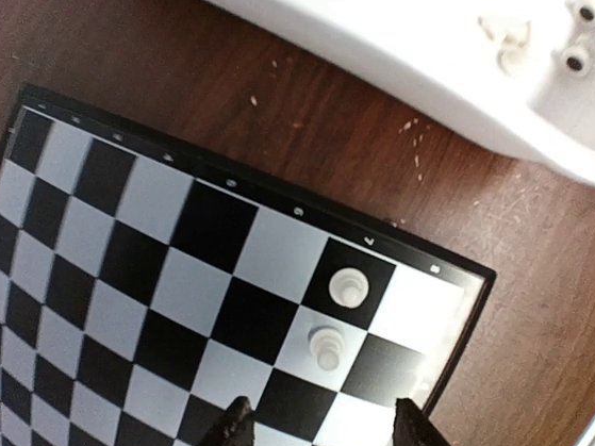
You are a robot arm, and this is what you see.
Compute the depth of point column 364, row 365 in camera coordinates. Answer: ~0.15 m
Can you tell how far point column 432, row 115 is from the camera? Answer: ~0.14 m
the depth at point column 440, row 194? Answer: ~0.16 m
If you stretched a string from point column 482, row 407 straight to point column 432, row 115, how long would it be? Answer: ~0.15 m
Guess how far point column 366, row 225 is from the lens. Answer: ~0.15 m
